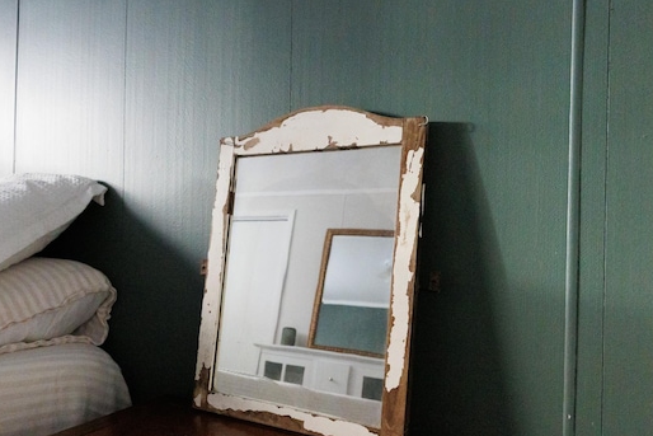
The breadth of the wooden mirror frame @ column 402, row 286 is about 34 cm.
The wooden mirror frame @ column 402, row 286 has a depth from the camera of 118 cm.
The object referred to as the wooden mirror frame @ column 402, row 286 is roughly 54 cm long.
